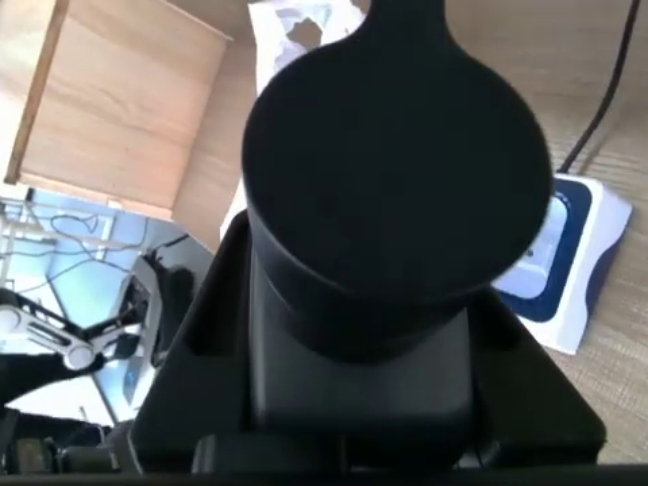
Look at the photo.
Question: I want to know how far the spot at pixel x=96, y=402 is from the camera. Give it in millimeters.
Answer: about 2551 mm

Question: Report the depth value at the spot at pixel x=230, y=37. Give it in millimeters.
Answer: about 736 mm

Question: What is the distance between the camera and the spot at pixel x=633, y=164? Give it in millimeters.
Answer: about 310 mm

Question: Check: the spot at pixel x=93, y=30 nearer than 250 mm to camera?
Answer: no

